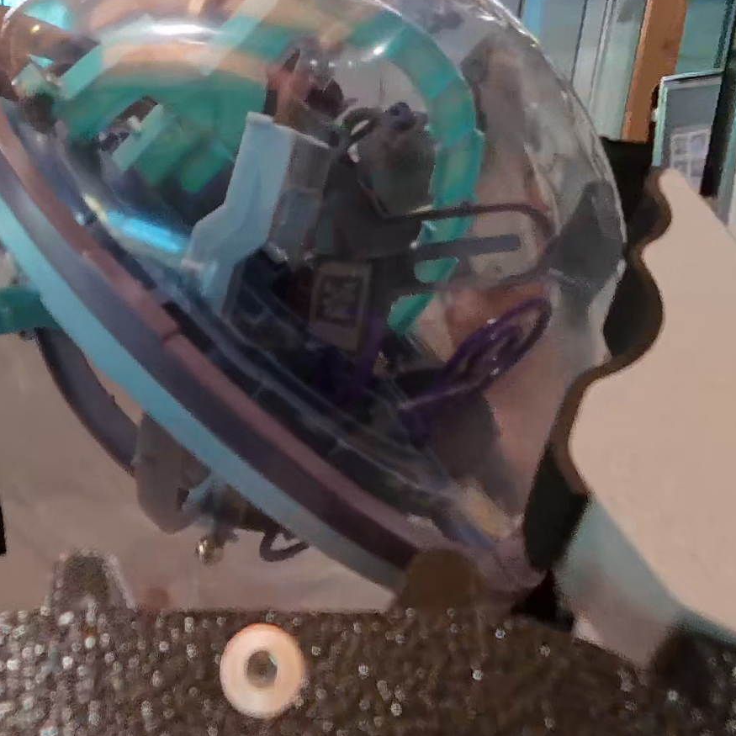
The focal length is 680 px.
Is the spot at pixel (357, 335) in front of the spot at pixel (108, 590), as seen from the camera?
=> Nope
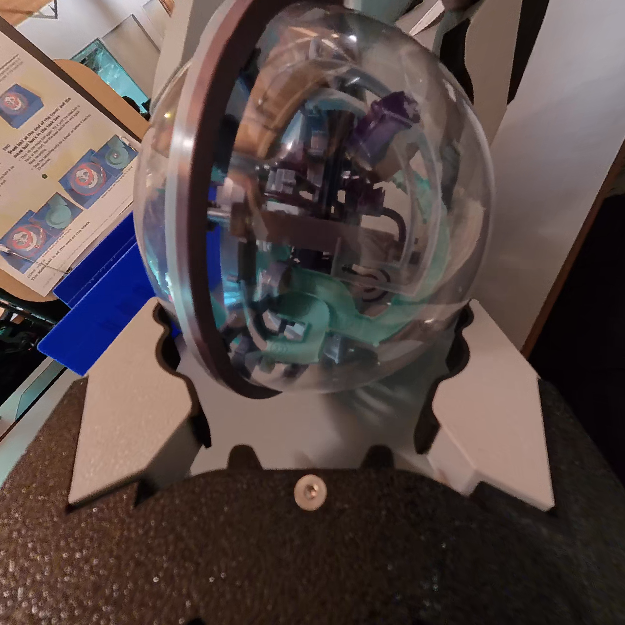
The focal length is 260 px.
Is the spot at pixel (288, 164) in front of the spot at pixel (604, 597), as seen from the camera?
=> Nope
